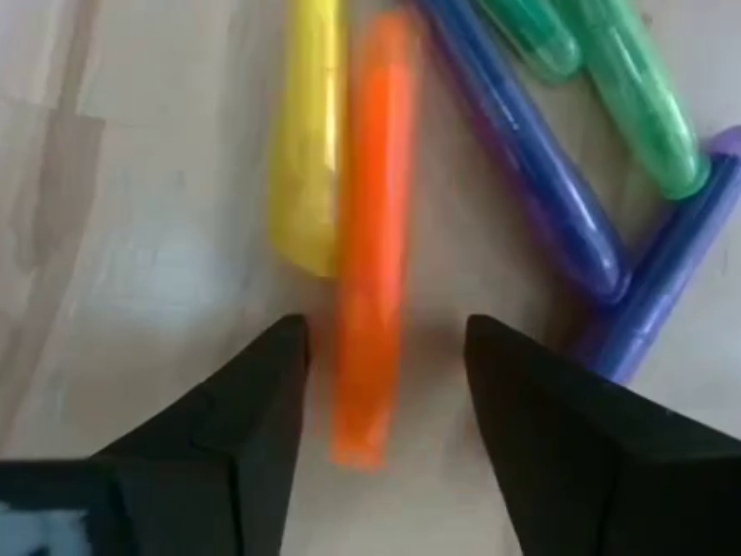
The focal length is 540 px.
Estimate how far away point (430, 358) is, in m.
0.107
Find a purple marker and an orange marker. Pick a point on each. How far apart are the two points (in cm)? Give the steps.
Purple marker: at (615, 345), depth ≈ 10.4 cm
Orange marker: at (385, 100), depth ≈ 10.3 cm
Difference across the image ≈ 6.4 cm
Depth difference = 10.4 − 10.3 = 0.1 cm
Total distance = √(difference across the image² + depth difference²) = √(6.4² + 0.1²) = 6.4 cm
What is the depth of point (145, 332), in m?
0.102
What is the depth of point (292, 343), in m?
0.092
